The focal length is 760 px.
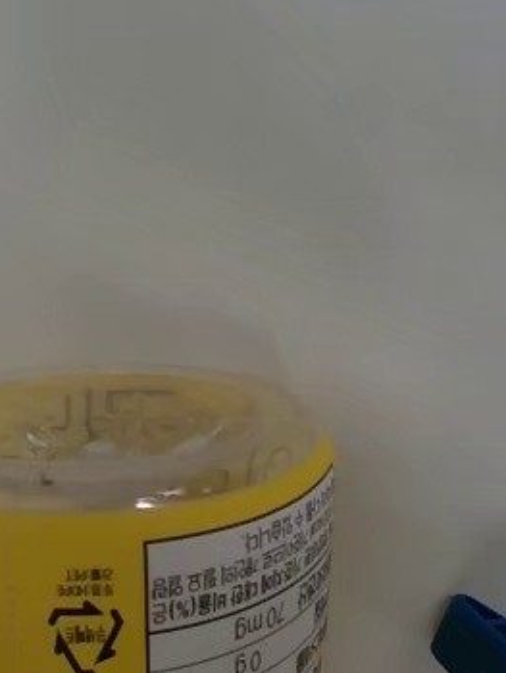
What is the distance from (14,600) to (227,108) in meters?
0.08

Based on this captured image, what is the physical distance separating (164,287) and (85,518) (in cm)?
6.5

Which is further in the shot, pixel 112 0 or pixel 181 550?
pixel 112 0

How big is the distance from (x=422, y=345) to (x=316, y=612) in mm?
53

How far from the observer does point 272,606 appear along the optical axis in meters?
0.08

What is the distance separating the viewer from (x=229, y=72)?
0.400 ft

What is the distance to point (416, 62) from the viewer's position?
0.391 feet

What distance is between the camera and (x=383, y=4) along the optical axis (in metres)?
0.12

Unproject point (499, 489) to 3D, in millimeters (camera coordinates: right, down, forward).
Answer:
(41, 26, 128)

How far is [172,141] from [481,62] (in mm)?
47

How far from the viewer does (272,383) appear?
12.9cm

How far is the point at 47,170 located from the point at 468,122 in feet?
0.22

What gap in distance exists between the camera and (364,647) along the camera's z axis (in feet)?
0.44

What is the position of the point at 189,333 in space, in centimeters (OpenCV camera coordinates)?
(-1.1, 0.0, 12.9)

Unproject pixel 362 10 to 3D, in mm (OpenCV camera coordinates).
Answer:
(16, -47, 119)

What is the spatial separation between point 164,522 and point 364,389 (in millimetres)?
65

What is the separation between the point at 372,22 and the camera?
119mm

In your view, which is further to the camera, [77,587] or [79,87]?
[79,87]

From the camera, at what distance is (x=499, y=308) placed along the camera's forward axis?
0.405ft

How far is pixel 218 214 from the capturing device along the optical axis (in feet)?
0.41

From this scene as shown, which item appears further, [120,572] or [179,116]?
[179,116]
